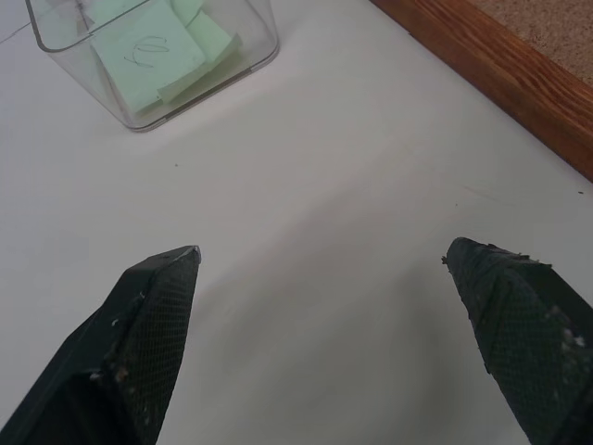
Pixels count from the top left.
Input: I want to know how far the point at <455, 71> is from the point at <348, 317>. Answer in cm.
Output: 12.1 cm
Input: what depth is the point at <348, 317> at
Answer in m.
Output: 0.128 m
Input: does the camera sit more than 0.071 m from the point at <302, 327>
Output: Yes
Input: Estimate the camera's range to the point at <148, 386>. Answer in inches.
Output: 2.6 in
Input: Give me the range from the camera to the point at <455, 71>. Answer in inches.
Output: 6.4 in
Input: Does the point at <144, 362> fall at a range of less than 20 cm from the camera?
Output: Yes
